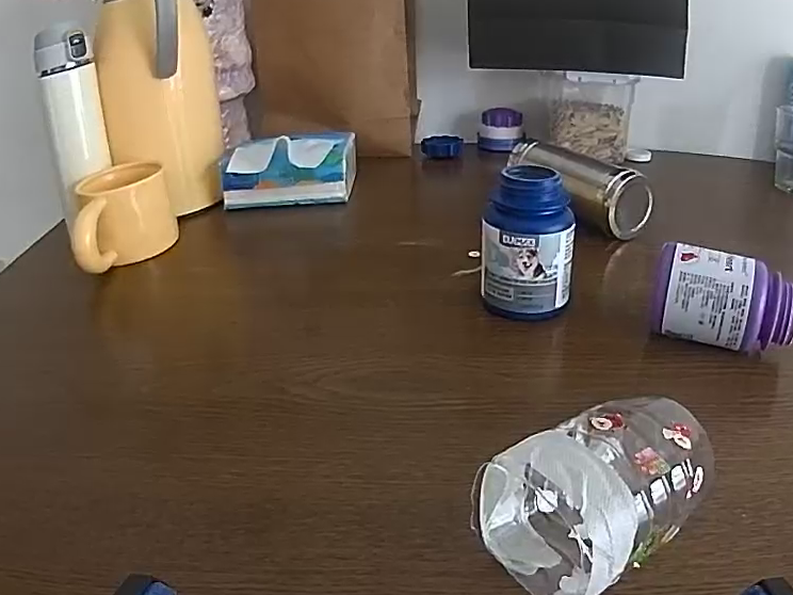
(1) Which side edge of the image is the steel tumbler not nearer to than the yellow mug, left or right?
Solution: left
(2) If a robot asked for the leftmost of the purple jar @ <722, 296> and the steel tumbler picked the purple jar @ <722, 296>, did it make a mistake?
Solution: yes
(3) Measuring sideways from the purple jar @ <722, 296>, which edge of the frame, left or right, could a ruler reach in the shortest distance?
Solution: right
(4) If the image were rotated 180 degrees in its own plane, which side of the blue jar @ <526, 256> would the yellow mug be on, left or right?
Solution: right
